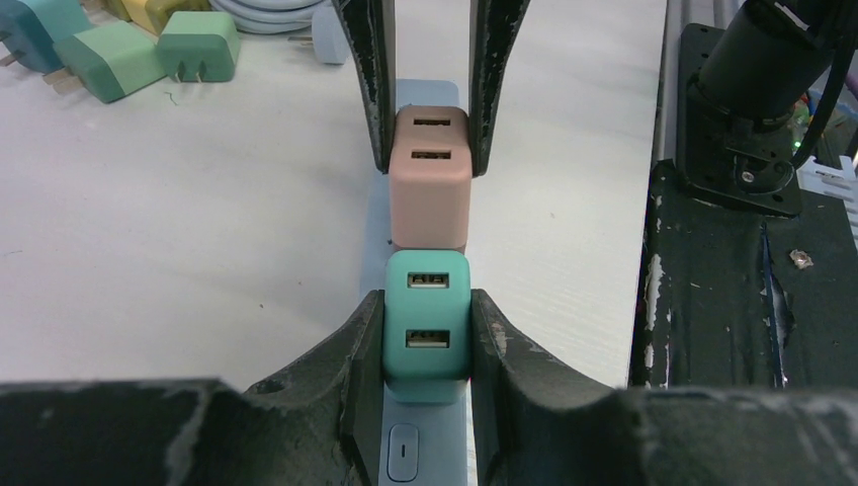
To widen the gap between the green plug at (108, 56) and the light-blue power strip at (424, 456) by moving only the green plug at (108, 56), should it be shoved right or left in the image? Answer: left
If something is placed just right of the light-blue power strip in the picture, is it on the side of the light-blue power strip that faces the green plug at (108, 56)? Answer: no
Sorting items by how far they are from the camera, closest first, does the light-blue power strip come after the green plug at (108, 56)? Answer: no
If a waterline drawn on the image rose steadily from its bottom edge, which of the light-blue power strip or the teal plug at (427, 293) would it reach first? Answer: the light-blue power strip
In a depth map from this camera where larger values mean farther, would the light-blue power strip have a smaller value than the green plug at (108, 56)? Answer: yes
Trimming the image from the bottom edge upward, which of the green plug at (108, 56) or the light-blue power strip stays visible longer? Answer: the green plug
